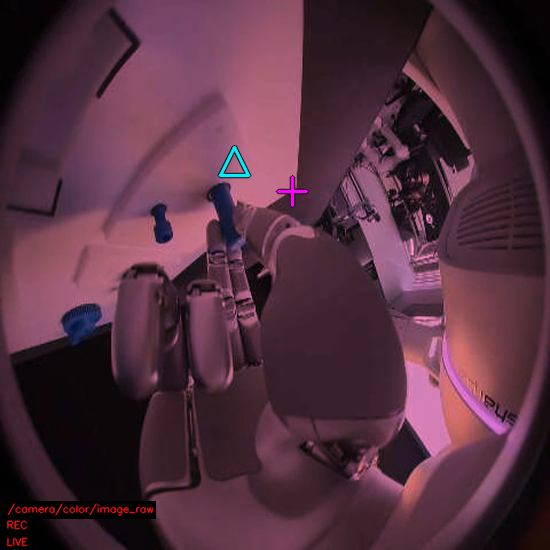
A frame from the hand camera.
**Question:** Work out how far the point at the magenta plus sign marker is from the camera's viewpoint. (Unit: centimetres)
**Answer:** 22.5 cm

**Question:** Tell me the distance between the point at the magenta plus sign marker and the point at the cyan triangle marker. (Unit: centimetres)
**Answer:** 14.1 cm

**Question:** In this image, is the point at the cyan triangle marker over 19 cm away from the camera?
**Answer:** no

